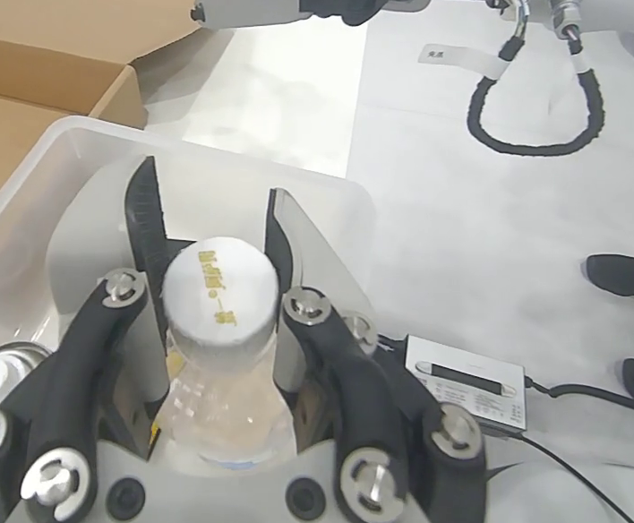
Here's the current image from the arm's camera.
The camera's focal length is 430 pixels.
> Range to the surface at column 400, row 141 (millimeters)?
roughly 1435 millimeters
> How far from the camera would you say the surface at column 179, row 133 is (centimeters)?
roughly 36.5 centimeters
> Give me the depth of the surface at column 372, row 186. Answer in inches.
roughly 51.9 inches
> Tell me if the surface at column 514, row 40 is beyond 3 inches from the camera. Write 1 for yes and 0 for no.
1
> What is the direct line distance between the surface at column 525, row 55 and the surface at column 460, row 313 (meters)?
roughly 1.207 meters
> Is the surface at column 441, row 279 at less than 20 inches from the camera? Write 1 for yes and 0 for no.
0
